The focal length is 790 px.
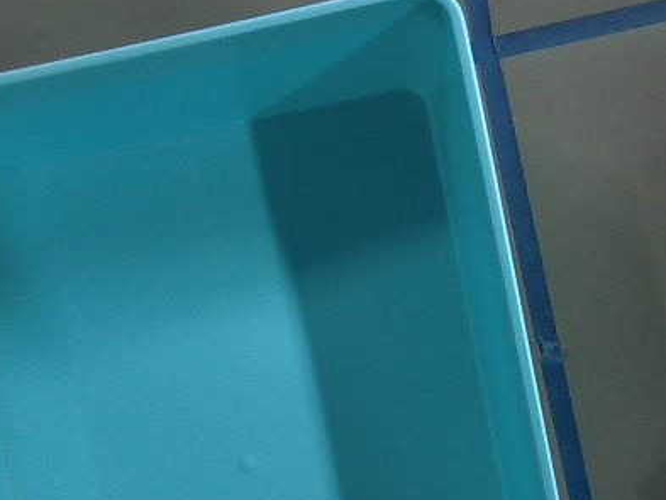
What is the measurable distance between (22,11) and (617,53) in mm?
259

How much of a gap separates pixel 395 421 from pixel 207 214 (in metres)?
0.122

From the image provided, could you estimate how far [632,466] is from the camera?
0.332 metres

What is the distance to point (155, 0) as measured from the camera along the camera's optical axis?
35.4 cm

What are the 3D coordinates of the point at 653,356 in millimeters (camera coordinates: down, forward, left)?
(46, 331, -139)

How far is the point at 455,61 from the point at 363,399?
6.14 inches

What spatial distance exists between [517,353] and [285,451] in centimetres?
14.3

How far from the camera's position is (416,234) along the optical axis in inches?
13.42

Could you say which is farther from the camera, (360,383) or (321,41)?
(360,383)

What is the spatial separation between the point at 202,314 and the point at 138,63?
127 millimetres

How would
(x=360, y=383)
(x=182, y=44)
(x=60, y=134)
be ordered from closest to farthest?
(x=182, y=44)
(x=60, y=134)
(x=360, y=383)

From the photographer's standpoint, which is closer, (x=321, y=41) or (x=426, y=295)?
(x=321, y=41)

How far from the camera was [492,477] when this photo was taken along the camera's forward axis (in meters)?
0.337

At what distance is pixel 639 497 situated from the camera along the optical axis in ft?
1.087

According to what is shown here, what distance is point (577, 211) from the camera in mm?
335

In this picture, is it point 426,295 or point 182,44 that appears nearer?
point 182,44

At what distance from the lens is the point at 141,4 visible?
355 millimetres

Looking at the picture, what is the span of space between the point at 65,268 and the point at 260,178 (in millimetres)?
95

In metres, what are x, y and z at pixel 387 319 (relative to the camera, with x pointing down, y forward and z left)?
(0.030, 0.342, -0.024)

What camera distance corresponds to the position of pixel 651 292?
0.332m

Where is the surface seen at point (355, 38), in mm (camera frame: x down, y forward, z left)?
(-72, 272, -8)

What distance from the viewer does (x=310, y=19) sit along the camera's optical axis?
25.0 cm

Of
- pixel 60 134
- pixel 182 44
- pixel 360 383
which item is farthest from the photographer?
pixel 360 383
